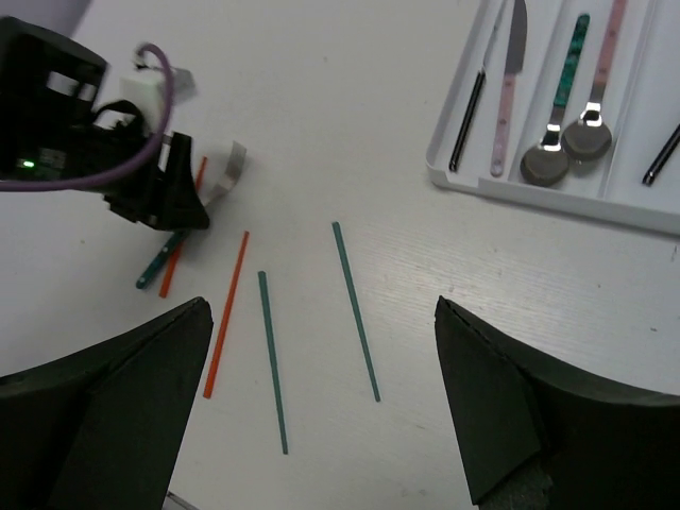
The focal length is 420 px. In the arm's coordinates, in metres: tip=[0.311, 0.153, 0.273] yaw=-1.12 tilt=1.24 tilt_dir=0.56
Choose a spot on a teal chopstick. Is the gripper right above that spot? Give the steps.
Teal chopstick: at (336, 225)
Where the gripper would land: (420, 369)
Error right in the image ≈ -0.081 m
Error up in the image ≈ 0.154 m
Image right, in the arm's axes = (cos(yaw), sin(yaw)) = (cos(-1.12), sin(-1.12)) = (0.436, -0.900)
Image up, in the arm's axes = (-sin(yaw), cos(yaw)) = (0.900, 0.436)
Move = error right * image right + error up * image up = -0.081 * (0.436, -0.900) + 0.154 * (0.900, 0.436) = (0.103, 0.140) m
New position = tip + move = (0.311, 0.153) + (0.103, 0.140) = (0.414, 0.293) m
Distance to move = sqrt(0.103^2 + 0.140^2) = 0.174 m
Lined up (within 0.02 m)? 0.174 >= 0.02, so no
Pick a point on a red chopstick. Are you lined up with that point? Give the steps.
Red chopstick: at (164, 291)
Where the gripper would land: (420, 369)
Error right in the image ≈ -0.297 m
Error up in the image ≈ 0.097 m
Image right, in the arm's axes = (cos(yaw), sin(yaw)) = (cos(-1.12), sin(-1.12)) = (0.436, -0.900)
Image up, in the arm's axes = (-sin(yaw), cos(yaw)) = (0.900, 0.436)
Move = error right * image right + error up * image up = -0.297 * (0.436, -0.900) + 0.097 * (0.900, 0.436) = (-0.042, 0.310) m
New position = tip + move = (0.311, 0.153) + (-0.042, 0.310) = (0.269, 0.463) m
Distance to move = sqrt((-0.042)^2 + 0.310^2) = 0.313 m
Lined up (within 0.02 m)? 0.313 >= 0.02, so no
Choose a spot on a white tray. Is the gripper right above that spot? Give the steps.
White tray: at (641, 106)
Where the gripper would land: (420, 369)
Error right in the image ≈ 0.222 m
Error up in the image ≈ 0.235 m
Image right, in the arm's axes = (cos(yaw), sin(yaw)) = (cos(-1.12), sin(-1.12)) = (0.436, -0.900)
Image up, in the arm's axes = (-sin(yaw), cos(yaw)) = (0.900, 0.436)
Move = error right * image right + error up * image up = 0.222 * (0.436, -0.900) + 0.235 * (0.900, 0.436) = (0.308, -0.097) m
New position = tip + move = (0.311, 0.153) + (0.308, -0.097) = (0.619, 0.056) m
Distance to move = sqrt(0.308^2 + (-0.097)^2) = 0.323 m
Lined up (within 0.02 m)? 0.323 >= 0.02, so no
